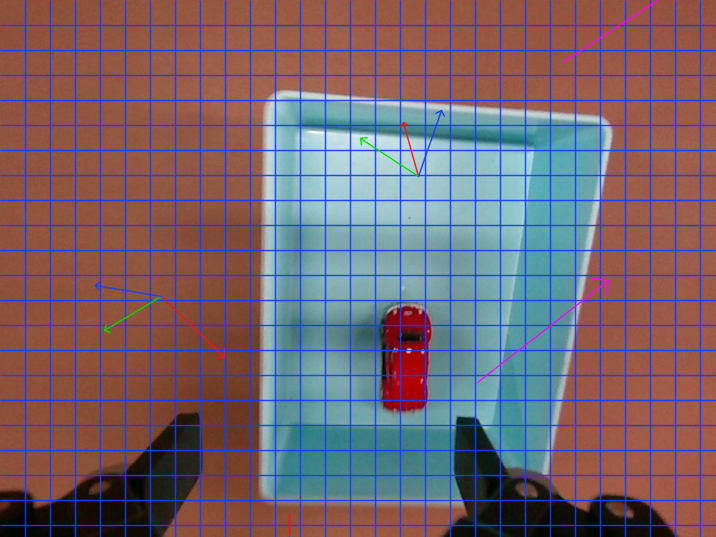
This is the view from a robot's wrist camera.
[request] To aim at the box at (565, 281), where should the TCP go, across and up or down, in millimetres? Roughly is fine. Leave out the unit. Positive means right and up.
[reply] [177, 29]
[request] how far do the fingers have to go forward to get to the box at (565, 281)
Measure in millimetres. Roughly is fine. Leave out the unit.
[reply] 186
